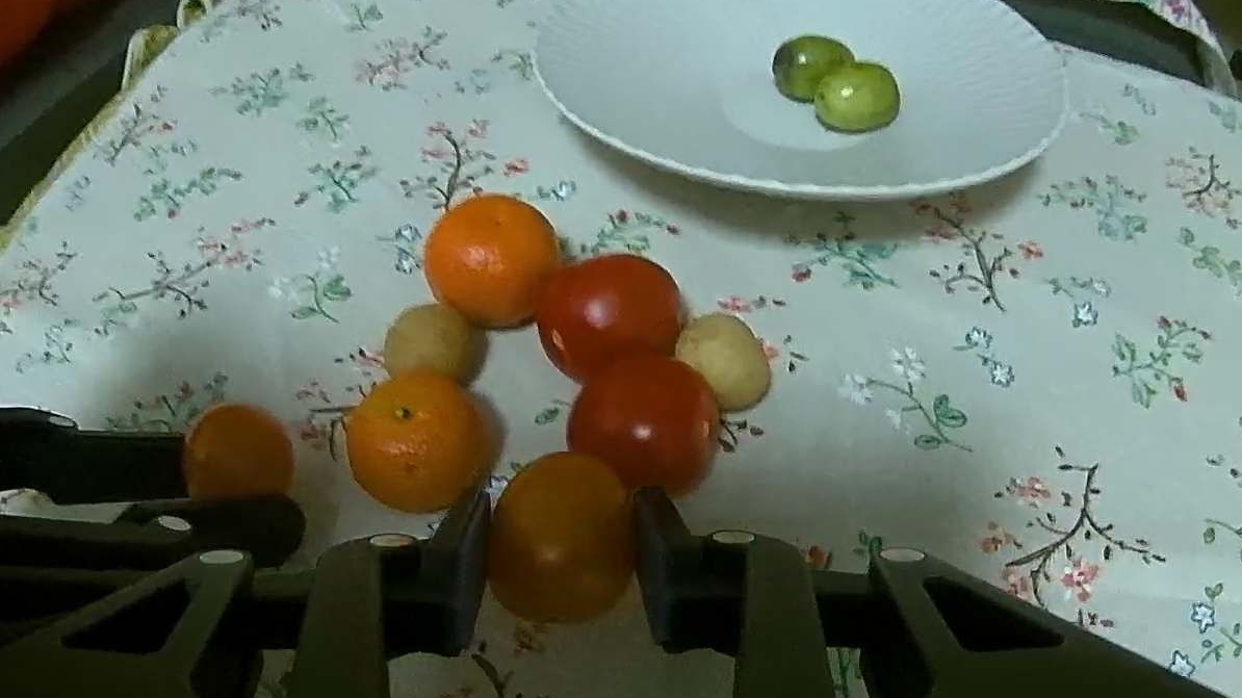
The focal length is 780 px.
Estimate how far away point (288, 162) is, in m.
0.332
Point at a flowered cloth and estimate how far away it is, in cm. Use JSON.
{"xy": [1112, 377], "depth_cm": 20.1}
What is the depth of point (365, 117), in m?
0.347
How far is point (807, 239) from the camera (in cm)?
26.0
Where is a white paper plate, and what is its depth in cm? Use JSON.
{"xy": [655, 53], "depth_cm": 31.9}
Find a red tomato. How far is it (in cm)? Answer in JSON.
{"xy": [644, 415], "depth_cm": 18.6}
